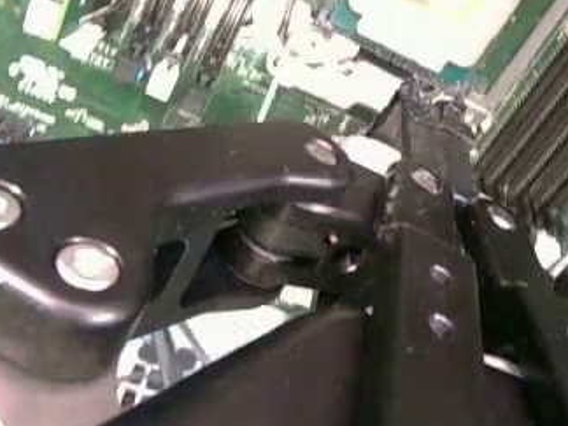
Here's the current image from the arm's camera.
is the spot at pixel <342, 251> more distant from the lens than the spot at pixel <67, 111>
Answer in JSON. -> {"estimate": false}
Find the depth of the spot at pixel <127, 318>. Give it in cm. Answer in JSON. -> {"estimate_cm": 7.1}
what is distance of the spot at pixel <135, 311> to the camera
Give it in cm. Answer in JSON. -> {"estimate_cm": 7.2}
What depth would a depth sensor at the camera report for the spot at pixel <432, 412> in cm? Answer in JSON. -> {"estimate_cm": 6.8}
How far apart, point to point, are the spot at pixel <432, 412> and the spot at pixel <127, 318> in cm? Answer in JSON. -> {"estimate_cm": 3.1}
